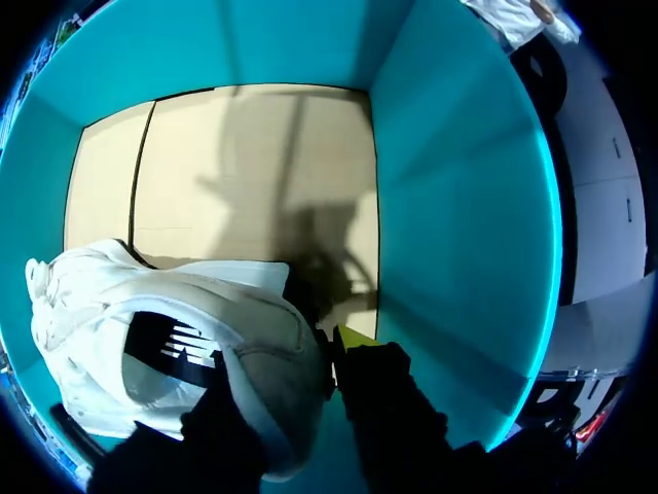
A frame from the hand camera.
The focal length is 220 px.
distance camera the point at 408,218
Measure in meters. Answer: 0.126
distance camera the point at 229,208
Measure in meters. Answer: 0.150
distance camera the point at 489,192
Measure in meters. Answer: 0.062
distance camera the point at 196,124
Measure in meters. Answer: 0.144
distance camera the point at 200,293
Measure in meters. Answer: 0.074
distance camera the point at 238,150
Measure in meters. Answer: 0.151
